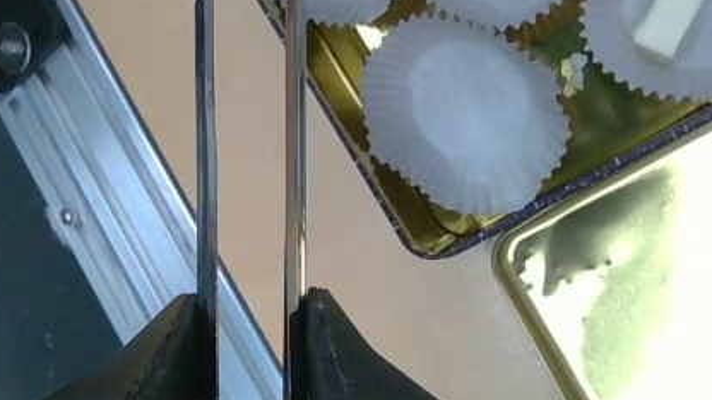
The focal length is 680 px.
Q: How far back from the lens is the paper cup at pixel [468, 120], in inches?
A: That's 10.7 inches.
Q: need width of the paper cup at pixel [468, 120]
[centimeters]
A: My estimate is 8.4 centimeters.
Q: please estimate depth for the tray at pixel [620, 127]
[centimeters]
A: Roughly 24.4 centimeters.
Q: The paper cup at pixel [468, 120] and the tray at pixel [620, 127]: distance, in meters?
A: Roughly 0.056 meters in a straight line.
